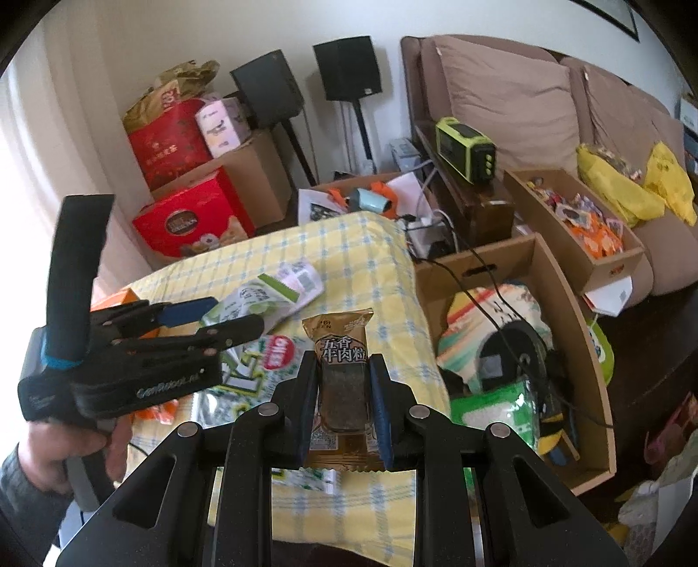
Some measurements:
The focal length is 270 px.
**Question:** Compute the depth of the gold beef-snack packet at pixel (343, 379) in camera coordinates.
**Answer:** The image puts the gold beef-snack packet at pixel (343, 379) at a depth of 10.0 cm.

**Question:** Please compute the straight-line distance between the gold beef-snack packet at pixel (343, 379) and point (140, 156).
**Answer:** A string stretched from the gold beef-snack packet at pixel (343, 379) to point (140, 156) would measure 86.9 cm.

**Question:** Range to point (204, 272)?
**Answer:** The scene depth at point (204, 272) is 38.9 cm.

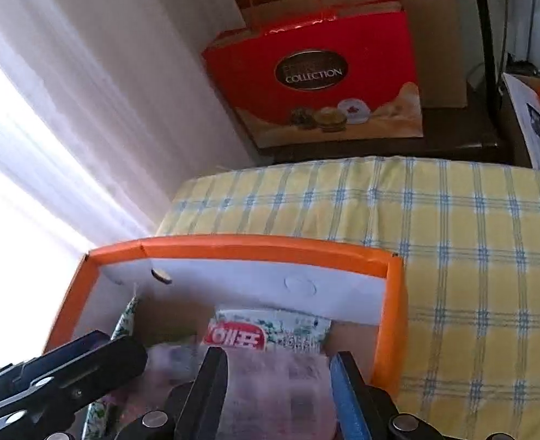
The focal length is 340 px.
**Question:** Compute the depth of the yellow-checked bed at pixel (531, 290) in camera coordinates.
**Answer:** The image puts the yellow-checked bed at pixel (531, 290) at a depth of 16.9 cm.

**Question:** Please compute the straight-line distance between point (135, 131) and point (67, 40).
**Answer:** A string stretched from point (135, 131) to point (67, 40) would measure 13.5 cm.

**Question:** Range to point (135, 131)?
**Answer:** The scene depth at point (135, 131) is 34.8 cm.

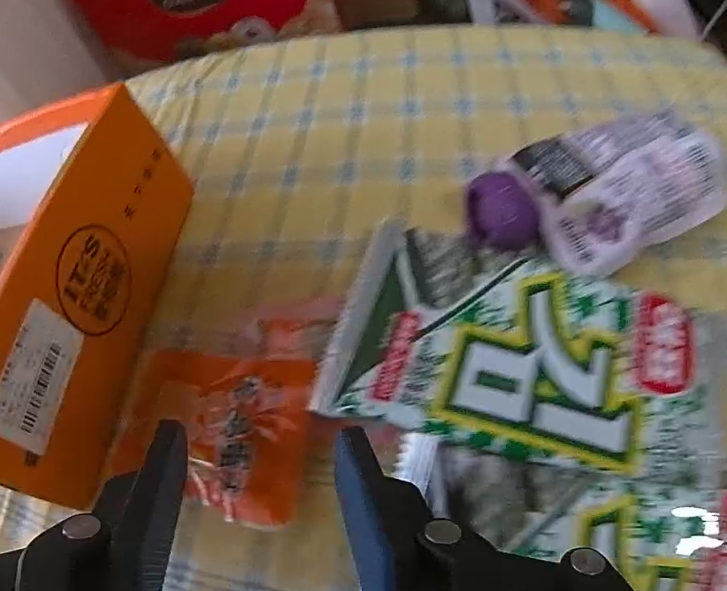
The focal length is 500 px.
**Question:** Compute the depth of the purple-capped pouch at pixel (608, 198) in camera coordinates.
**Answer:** The image puts the purple-capped pouch at pixel (608, 198) at a depth of 17.7 cm.

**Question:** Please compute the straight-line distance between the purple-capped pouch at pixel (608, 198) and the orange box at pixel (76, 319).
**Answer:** A string stretched from the purple-capped pouch at pixel (608, 198) to the orange box at pixel (76, 319) would measure 20.9 cm.

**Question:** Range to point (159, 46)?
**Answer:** The scene depth at point (159, 46) is 57.0 cm.

